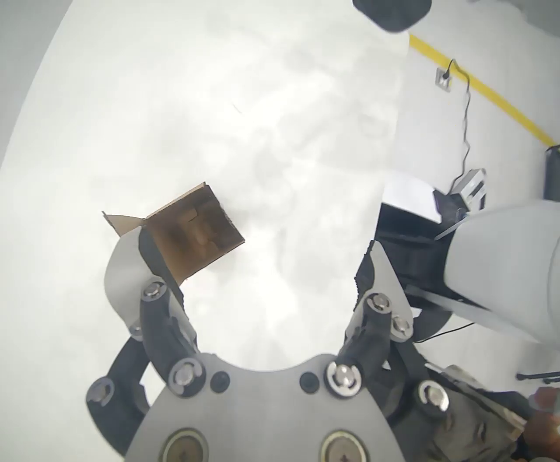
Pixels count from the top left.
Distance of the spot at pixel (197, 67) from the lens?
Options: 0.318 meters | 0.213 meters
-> 0.318 meters
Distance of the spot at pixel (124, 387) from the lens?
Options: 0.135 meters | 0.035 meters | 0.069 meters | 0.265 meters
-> 0.069 meters
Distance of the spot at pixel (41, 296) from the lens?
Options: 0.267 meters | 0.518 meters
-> 0.267 meters
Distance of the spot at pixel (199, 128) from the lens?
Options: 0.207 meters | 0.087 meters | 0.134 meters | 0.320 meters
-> 0.320 meters
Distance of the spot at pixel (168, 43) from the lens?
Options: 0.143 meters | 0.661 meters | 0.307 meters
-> 0.307 meters
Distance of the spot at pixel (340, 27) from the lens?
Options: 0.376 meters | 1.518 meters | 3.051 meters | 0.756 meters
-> 0.376 meters
